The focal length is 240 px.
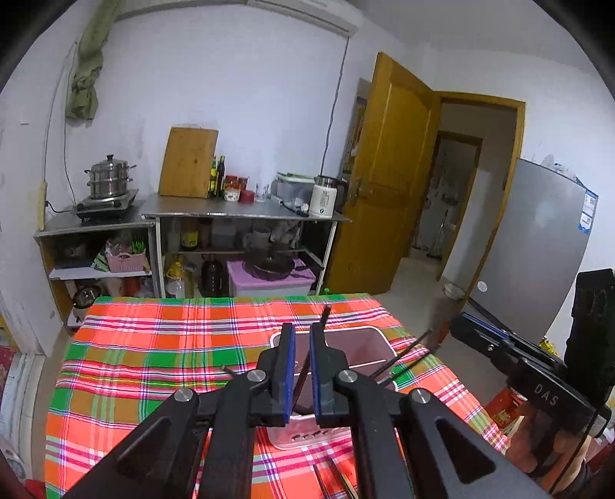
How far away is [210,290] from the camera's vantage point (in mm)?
1589

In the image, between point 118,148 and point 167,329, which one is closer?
point 167,329

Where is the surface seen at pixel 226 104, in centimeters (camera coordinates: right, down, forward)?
(-49.9, -104.3, 117.3)

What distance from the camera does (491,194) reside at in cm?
201.5

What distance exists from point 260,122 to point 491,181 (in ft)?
8.407

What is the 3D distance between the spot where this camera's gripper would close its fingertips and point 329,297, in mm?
514

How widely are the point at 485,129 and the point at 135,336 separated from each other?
3.456m

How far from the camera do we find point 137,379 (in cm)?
26.8

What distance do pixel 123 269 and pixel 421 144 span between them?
7.228ft

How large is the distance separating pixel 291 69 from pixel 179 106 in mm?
792

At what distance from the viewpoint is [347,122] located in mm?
1576

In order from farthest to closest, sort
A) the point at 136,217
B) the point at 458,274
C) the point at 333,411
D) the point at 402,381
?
the point at 458,274, the point at 136,217, the point at 402,381, the point at 333,411

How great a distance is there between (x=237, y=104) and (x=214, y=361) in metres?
1.504

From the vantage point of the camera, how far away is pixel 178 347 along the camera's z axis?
14.46 inches

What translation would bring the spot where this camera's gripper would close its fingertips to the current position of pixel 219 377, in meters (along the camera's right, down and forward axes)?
(-0.135, 0.137, 0.199)

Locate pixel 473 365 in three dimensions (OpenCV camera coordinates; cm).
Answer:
(88.2, 51.1, 92.6)

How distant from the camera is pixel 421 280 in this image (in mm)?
2714

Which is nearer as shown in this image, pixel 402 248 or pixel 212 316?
pixel 212 316

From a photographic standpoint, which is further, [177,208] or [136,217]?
[177,208]

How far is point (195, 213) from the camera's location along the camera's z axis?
3.360 ft

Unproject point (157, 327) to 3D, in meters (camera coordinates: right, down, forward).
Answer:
(-0.293, 0.117, 0.395)

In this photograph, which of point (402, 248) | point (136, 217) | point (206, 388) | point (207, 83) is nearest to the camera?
point (206, 388)

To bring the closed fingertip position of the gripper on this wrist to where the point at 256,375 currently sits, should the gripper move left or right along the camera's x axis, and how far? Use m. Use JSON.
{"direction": "left", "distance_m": 0.017}

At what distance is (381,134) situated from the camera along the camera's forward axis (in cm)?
135.8

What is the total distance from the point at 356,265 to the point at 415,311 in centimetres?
78.4

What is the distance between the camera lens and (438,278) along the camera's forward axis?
111.51 inches

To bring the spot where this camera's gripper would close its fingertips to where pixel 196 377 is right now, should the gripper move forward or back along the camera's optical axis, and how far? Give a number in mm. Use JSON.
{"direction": "forward", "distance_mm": 185}
